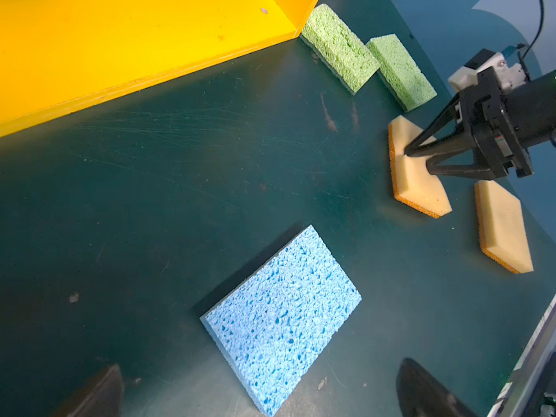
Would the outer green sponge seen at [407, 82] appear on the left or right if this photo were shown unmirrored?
right
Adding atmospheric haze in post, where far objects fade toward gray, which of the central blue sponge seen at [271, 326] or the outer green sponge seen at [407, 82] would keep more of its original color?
the central blue sponge
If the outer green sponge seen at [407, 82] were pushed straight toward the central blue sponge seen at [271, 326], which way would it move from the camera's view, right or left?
left
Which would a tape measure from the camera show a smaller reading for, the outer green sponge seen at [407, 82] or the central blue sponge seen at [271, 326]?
the central blue sponge
